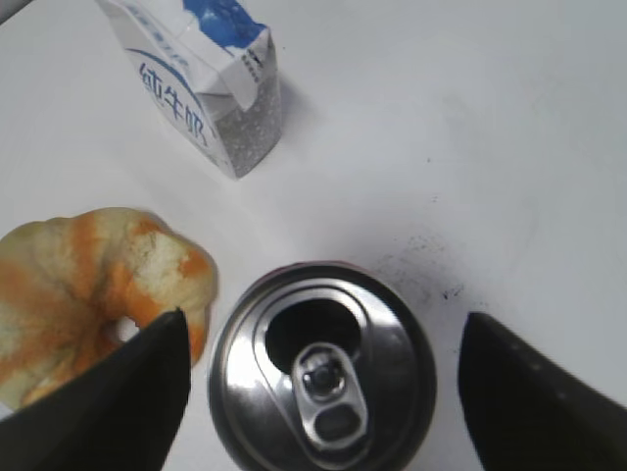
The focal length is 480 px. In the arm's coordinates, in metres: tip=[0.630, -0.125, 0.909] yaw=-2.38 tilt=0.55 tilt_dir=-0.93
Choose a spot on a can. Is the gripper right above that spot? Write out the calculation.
Can: at (322, 378)
Spot straight below the gripper: (325, 352)
Error right in the image ~ -0.002 m
Error up in the image ~ -0.005 m
Image right, in the arm's axes = (cos(yaw), sin(yaw)) = (cos(-2.38), sin(-2.38)) = (-0.724, -0.690)
Image up, in the arm's axes = (-sin(yaw), cos(yaw)) = (0.690, -0.724)
Move = error right * image right + error up * image up = -0.002 * (-0.724, -0.690) + (-0.005) * (0.690, -0.724) = (-0.002, 0.005) m
New position = tip + move = (0.630, -0.125) + (-0.002, 0.005) = (0.628, -0.120) m
Distance to move = sqrt((-0.002)**2 + 0.005**2) = 0.005 m
Lined up (within 0.02 m)? 0.005 < 0.02, so yes
